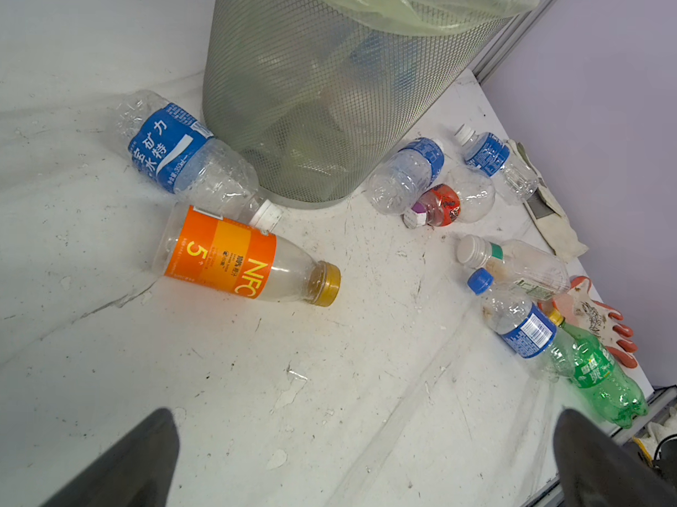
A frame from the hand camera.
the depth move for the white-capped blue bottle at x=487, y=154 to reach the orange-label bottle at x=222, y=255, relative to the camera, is closer
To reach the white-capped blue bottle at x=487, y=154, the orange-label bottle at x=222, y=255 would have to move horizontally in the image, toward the right.
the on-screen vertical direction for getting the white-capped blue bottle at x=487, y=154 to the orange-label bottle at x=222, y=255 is down
